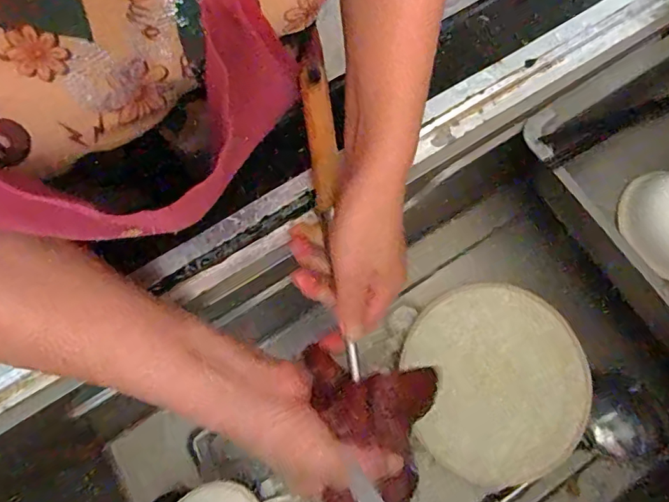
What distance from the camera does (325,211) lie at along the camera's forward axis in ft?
1.174

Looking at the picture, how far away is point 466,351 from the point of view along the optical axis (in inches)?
21.03

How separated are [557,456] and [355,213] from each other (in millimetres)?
356

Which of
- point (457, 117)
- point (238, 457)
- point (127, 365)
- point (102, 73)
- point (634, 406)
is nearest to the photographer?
point (102, 73)

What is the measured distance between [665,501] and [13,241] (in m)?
0.569

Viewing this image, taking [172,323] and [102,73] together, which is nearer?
[102,73]

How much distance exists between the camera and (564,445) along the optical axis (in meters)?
0.490

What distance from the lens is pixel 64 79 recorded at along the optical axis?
196mm

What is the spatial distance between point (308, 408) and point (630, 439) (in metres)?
0.364

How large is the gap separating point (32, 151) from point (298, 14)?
0.132m

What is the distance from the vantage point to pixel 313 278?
349 millimetres

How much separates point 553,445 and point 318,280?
32.3cm

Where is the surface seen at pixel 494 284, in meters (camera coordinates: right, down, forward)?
(0.181, 0.037, 0.547)

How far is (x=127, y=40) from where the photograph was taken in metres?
0.208

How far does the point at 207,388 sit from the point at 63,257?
4.48 inches

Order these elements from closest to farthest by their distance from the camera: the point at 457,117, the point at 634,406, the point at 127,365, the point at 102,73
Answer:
the point at 102,73, the point at 127,365, the point at 457,117, the point at 634,406

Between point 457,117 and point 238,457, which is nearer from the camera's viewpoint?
point 457,117

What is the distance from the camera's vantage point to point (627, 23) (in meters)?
0.434

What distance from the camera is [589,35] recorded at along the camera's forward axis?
423mm

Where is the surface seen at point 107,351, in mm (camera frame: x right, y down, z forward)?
(-130, 57, 303)

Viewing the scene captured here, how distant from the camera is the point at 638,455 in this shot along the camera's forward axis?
480mm

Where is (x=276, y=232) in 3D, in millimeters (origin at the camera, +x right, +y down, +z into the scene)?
(-46, -15, 400)

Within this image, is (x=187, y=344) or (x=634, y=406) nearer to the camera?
(x=187, y=344)
